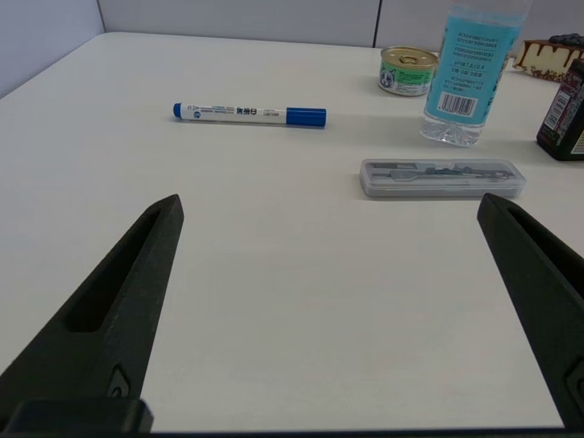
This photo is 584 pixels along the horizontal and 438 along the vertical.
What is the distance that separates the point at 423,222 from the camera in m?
0.27

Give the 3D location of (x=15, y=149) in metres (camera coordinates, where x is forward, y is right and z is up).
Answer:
(0.330, -0.228, 0.057)

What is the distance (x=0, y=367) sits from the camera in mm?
184

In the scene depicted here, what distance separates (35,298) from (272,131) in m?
0.23

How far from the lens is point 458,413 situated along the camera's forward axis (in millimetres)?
171

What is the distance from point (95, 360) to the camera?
0.220ft

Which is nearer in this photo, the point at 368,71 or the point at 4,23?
the point at 4,23

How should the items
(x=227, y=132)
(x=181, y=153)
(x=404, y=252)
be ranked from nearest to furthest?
(x=404, y=252), (x=181, y=153), (x=227, y=132)

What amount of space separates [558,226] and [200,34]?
53.1 centimetres

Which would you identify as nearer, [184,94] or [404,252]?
[404,252]

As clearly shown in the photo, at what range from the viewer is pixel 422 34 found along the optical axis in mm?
571

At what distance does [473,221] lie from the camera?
275 mm

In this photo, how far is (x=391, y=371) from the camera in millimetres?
186

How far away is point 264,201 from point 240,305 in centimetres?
9.5

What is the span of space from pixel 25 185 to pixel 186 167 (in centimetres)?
11.5

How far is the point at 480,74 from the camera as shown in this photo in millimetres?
318

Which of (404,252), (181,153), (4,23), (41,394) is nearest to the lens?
(41,394)

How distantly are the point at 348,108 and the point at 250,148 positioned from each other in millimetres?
132

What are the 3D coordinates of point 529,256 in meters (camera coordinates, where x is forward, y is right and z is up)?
(0.093, 0.058, -0.009)

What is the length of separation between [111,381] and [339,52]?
0.57 m

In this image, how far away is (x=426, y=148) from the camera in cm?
35.6

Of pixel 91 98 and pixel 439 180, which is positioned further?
pixel 91 98

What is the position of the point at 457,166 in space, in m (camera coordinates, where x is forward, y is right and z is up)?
(0.309, 0.132, 0.042)
